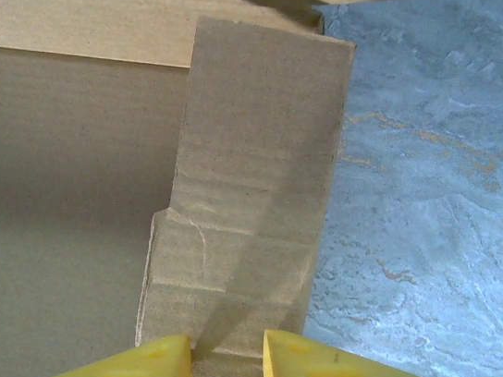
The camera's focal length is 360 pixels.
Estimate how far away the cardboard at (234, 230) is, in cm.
9.4
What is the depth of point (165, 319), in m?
0.095
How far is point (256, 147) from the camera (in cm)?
9.4
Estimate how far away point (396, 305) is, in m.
0.133
